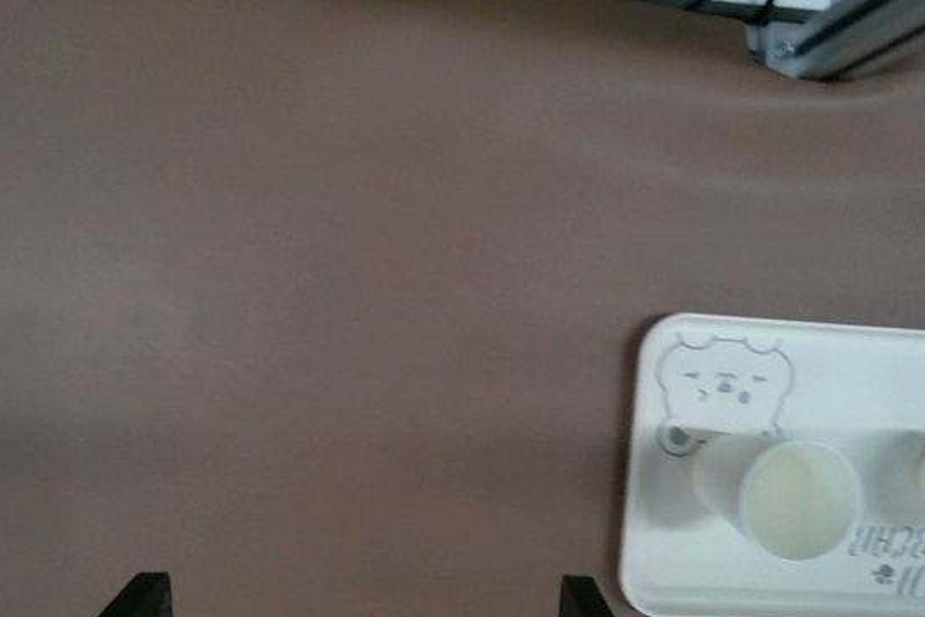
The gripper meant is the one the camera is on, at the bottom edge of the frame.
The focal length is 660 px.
| the cup @ (x=800, y=519) along-axis offset from fingertips | 24.1cm |
| the cup @ (x=800, y=519) left/right of gripper | right |
